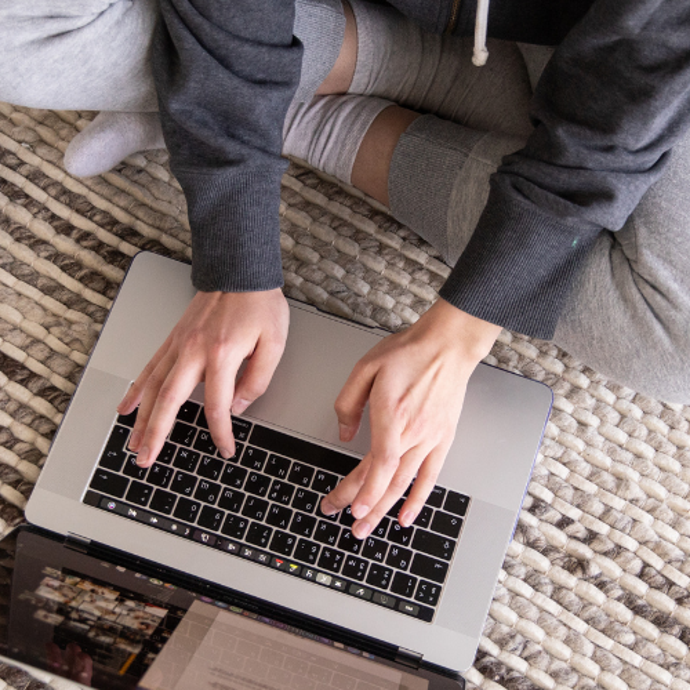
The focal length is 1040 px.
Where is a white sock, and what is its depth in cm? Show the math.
Pixel: (329, 131)
Edges: (283, 152), (391, 101)
Apparent span = √((391 − 283)² + (152 − 101)²) = 119 px
Physical span ≈ 9.5 cm
Distance = focal length × physical span ÷ apparent span = 1040 × 9.5 ÷ 119 = 83.0 cm
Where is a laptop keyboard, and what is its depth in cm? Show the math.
Pixel: (278, 512)
Edges: (102, 456), (446, 565)
Apparent span = √((446 − 102)² + (565 − 456)²) = 361 px
Physical span ≈ 25.8 cm
Distance = focal length × physical span ÷ apparent span = 1040 × 25.8 ÷ 361 = 74.3 cm
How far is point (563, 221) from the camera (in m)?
0.687
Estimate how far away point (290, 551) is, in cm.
73.5
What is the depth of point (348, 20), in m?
0.802
